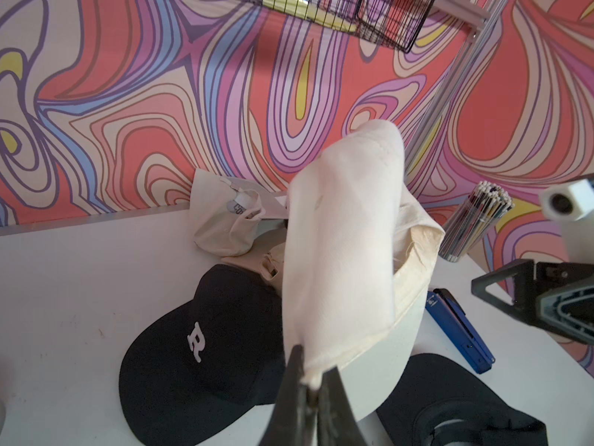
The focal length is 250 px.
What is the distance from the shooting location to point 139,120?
437 mm

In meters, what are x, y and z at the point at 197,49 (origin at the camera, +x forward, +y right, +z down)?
(0.411, -0.162, -0.266)

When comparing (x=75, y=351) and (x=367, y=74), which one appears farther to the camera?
(x=367, y=74)

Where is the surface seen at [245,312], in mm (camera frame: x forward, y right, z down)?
(312, -62, 103)

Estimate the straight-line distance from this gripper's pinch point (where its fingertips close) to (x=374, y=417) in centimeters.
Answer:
35.5

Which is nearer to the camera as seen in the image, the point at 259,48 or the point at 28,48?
the point at 28,48

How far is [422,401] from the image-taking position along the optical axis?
1.153 ft

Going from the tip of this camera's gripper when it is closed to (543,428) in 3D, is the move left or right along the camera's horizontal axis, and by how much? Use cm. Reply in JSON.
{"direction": "right", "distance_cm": 30.7}

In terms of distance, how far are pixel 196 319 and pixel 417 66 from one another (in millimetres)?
737

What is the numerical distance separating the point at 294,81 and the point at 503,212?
527mm

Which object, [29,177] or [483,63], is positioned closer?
[29,177]

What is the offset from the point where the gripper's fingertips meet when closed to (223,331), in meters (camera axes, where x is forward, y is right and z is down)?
(0.205, -0.091, 0.071)

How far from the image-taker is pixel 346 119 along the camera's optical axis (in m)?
0.646

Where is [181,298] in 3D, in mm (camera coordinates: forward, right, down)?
(410, -184, 113)

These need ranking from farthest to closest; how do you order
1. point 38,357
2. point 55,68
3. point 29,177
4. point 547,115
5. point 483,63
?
1. point 483,63
2. point 547,115
3. point 29,177
4. point 55,68
5. point 38,357

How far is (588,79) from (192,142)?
817 millimetres

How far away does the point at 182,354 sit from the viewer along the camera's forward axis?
0.345 metres

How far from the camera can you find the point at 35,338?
1.099 feet

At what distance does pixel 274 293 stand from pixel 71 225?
39.6cm

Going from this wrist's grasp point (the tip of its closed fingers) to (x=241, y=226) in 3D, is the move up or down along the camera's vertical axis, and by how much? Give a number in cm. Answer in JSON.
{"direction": "up", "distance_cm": 4.4}

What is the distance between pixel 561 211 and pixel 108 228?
2.103 ft

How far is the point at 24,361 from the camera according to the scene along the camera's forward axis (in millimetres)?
318

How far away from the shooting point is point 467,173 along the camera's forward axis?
710 millimetres

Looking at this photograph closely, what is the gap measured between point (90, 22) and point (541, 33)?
863 millimetres

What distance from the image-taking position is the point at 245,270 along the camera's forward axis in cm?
36.5

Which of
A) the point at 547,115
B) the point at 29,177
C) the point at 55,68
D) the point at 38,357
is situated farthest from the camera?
the point at 547,115

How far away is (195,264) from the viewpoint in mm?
457
